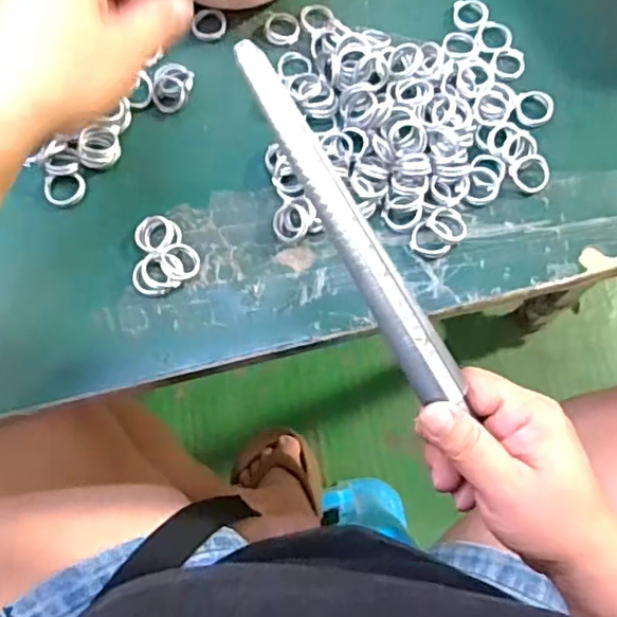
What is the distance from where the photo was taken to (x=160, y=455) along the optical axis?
558 mm

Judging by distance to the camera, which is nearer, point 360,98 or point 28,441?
point 360,98

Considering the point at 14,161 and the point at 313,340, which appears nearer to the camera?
the point at 14,161

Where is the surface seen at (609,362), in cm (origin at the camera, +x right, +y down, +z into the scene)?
(49.9, 8.9, 107.7)

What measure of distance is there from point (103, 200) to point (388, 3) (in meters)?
0.228

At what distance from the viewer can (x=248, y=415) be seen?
3.493ft

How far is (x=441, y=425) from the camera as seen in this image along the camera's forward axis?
0.988 feet

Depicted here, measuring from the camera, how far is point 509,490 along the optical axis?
0.291 metres

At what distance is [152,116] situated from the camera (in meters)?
0.395

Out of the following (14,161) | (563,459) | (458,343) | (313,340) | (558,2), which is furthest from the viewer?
(458,343)

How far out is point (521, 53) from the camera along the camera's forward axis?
0.403 metres

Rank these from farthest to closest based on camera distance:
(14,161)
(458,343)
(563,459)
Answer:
(458,343), (563,459), (14,161)

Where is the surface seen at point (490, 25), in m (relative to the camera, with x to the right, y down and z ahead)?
(0.116, -0.180, 0.411)

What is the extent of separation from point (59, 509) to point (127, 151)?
0.821 feet

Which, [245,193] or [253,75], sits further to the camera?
[245,193]

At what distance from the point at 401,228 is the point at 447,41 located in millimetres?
133

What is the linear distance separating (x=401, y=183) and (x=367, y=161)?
0.024 metres

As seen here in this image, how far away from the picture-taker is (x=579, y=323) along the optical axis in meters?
1.100

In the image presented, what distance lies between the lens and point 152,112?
0.396 m

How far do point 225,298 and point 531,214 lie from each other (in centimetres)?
18.2

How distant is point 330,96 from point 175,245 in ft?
0.428

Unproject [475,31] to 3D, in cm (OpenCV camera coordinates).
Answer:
(10.6, -17.6, 41.0)

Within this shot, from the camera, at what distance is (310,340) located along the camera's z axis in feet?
1.159
